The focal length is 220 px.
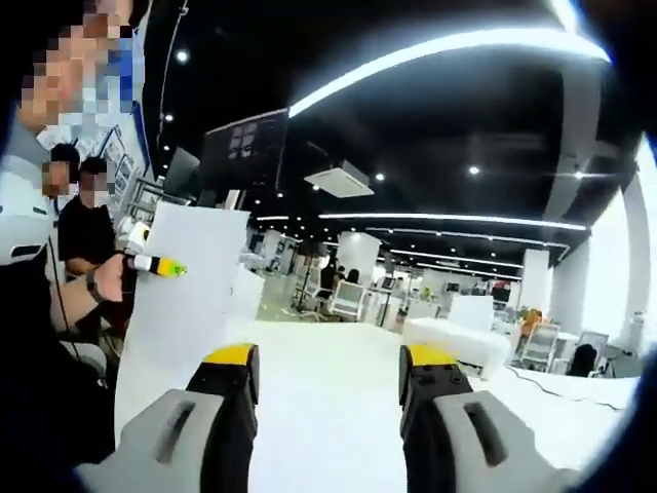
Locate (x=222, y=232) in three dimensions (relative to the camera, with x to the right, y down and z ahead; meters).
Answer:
(-0.169, -0.026, 0.314)

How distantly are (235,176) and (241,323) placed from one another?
61.7cm

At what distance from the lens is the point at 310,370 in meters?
0.485

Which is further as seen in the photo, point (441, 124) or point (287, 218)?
point (287, 218)

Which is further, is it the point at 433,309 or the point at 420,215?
the point at 433,309

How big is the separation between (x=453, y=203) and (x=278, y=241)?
13.941 ft

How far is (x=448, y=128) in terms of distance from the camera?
2.034 m

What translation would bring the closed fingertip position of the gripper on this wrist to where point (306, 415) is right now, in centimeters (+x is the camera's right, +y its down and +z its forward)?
(-5.0, 23.3, 16.6)

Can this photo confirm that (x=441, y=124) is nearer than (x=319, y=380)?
No

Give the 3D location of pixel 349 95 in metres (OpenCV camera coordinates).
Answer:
(0.237, -1.771, 2.023)

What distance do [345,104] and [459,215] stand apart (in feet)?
9.727

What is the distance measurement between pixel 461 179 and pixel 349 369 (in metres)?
3.433

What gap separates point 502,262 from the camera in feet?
15.890

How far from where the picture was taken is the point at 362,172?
360.3 centimetres

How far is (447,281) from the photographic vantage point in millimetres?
5143

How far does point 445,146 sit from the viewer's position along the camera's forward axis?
7.704ft

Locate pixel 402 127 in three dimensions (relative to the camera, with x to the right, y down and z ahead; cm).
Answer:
(93.6, -153.6, 231.9)

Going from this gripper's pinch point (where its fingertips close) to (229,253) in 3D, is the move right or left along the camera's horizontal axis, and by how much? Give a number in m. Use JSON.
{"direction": "left", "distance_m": 0.164}

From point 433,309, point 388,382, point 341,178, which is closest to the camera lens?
point 388,382

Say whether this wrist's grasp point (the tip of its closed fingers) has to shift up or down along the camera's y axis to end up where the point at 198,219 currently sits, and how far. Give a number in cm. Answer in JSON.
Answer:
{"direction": "up", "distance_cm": 10.6}

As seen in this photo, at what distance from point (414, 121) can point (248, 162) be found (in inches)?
88.50

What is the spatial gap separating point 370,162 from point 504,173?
7.201ft

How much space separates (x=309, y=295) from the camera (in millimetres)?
3920

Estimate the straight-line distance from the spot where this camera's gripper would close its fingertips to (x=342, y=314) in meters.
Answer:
3.221

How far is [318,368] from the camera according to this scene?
506 mm

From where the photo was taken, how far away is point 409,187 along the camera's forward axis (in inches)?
143.52

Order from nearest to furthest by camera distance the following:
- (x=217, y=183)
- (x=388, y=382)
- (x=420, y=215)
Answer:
(x=388, y=382)
(x=217, y=183)
(x=420, y=215)
